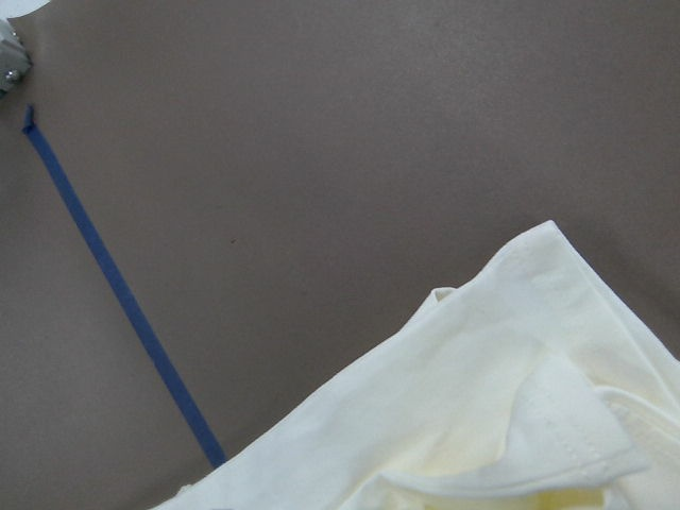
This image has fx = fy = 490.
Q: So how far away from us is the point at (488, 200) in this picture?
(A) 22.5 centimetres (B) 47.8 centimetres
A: A
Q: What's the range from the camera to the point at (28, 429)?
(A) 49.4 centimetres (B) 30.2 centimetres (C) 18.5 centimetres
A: B
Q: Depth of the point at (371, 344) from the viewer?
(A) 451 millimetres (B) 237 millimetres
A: B
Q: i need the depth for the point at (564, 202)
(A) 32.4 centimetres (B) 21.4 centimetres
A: B
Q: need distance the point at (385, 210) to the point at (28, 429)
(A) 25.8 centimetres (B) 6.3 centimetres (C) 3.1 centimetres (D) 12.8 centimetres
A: A
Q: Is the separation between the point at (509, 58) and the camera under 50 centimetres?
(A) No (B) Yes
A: B
